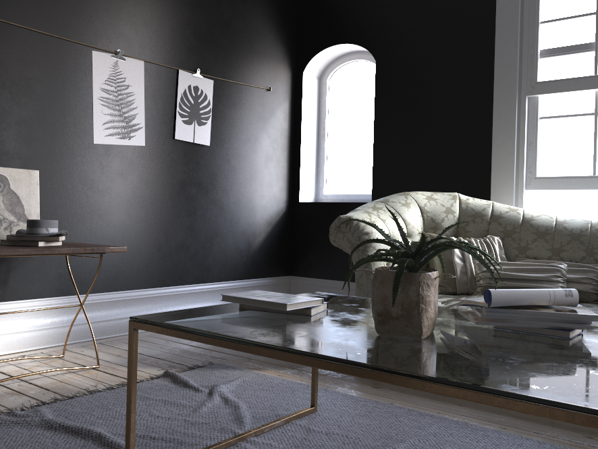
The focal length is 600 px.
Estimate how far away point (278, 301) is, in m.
2.17
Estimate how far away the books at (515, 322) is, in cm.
196.2
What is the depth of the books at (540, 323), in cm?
194.2
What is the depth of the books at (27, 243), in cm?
337.6
